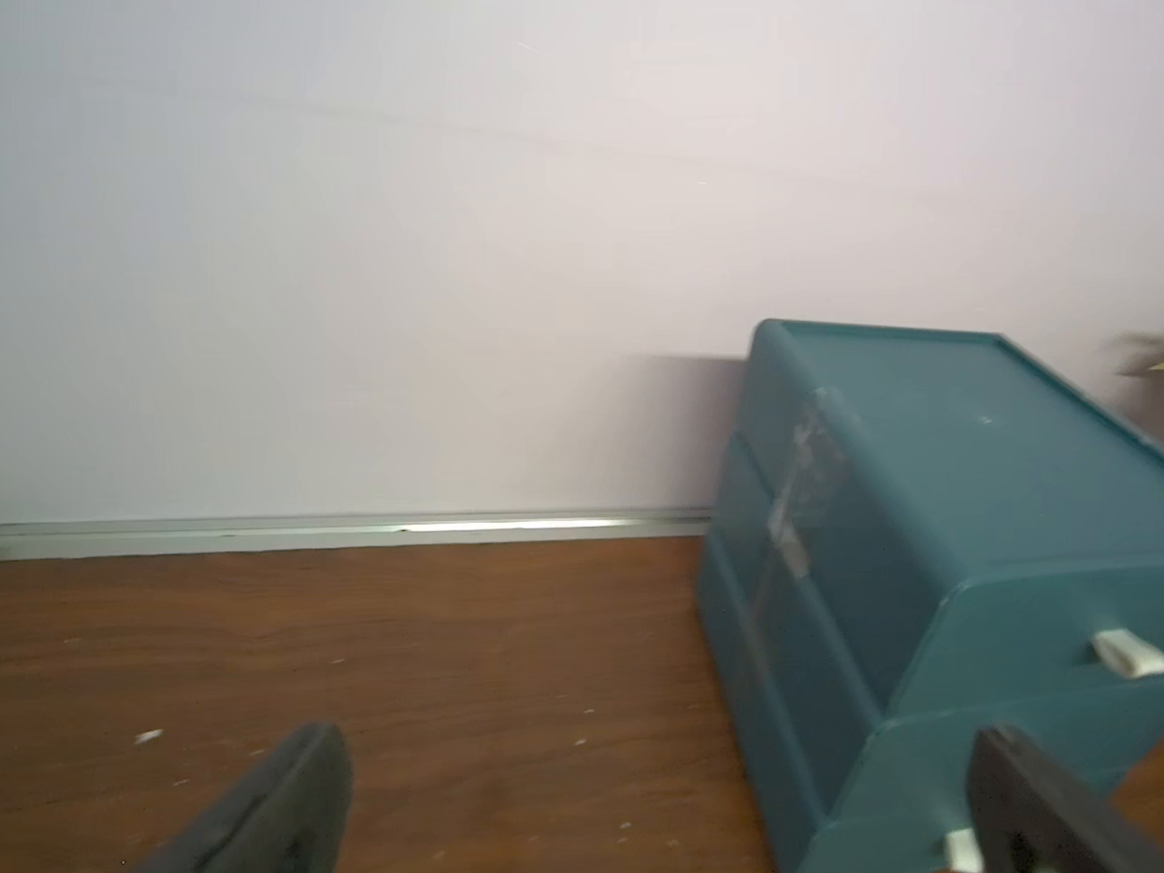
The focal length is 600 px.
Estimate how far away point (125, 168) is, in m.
0.355
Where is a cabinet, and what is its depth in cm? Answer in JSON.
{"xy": [973, 555], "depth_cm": 21.2}
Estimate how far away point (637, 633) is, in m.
0.428
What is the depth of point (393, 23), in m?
0.346
